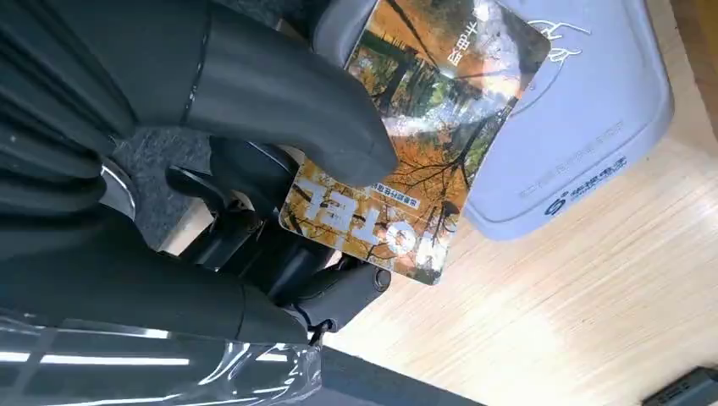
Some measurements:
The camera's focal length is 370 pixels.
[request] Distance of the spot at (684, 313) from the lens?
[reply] 279mm
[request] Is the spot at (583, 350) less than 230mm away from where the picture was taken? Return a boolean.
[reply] False
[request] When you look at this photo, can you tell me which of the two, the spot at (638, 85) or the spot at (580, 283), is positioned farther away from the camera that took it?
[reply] The spot at (580, 283)
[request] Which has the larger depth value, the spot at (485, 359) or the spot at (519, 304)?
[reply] The spot at (485, 359)
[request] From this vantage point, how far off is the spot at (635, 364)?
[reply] 323mm
